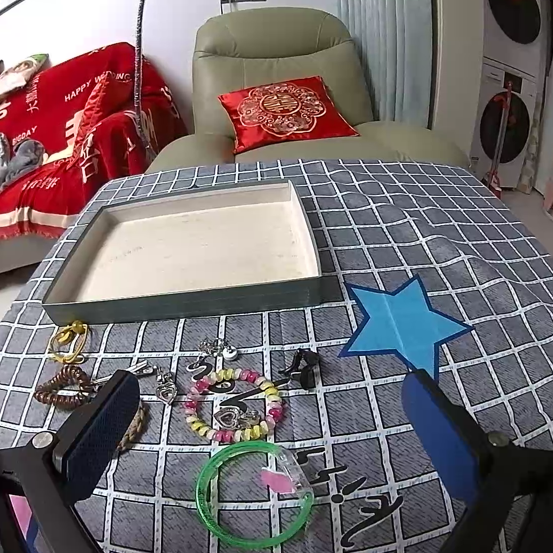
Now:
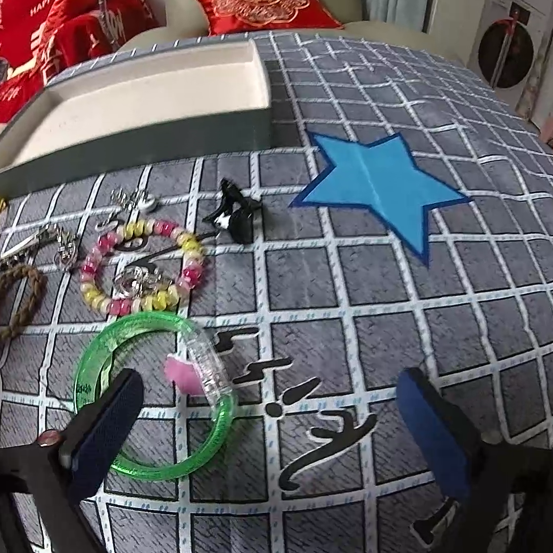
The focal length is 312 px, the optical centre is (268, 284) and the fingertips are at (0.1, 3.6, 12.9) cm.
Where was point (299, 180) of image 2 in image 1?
[344, 333]
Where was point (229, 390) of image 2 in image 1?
[310, 488]
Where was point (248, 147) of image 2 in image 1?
[302, 303]
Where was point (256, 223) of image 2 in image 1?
[316, 372]
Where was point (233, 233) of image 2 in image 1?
[301, 381]
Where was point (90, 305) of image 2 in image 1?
[195, 433]
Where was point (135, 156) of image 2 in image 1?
[210, 308]
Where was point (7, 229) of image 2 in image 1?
[94, 353]
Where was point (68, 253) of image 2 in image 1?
[168, 389]
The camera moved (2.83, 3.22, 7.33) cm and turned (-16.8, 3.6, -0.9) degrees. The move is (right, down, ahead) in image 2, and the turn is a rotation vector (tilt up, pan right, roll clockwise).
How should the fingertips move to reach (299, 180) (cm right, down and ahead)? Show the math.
Same point in image 1: (344, 333)
Lens distortion: too large to triangulate
Estimated depth ≈ 19.3 cm
Right of the camera ≈ 2.0 cm
Down from the camera ≈ -6.8 cm
Offset = (right, down, depth) - fingertips = (2.0, -6.8, 19.3) - (0.1, 3.6, 12.9) = (1.9, -10.4, 6.4) cm
Between the fingers? no
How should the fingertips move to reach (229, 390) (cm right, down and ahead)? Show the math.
Same point in image 1: (310, 488)
Lens distortion: too large to triangulate
Estimated depth ≈ 11.5 cm
Right of the camera ≈ -1.5 cm
Down from the camera ≈ 4.1 cm
Offset = (right, down, depth) - fingertips = (-1.5, 4.1, 11.5) - (0.1, 3.6, 12.9) = (-1.6, 0.5, -1.4) cm
Between the fingers? yes
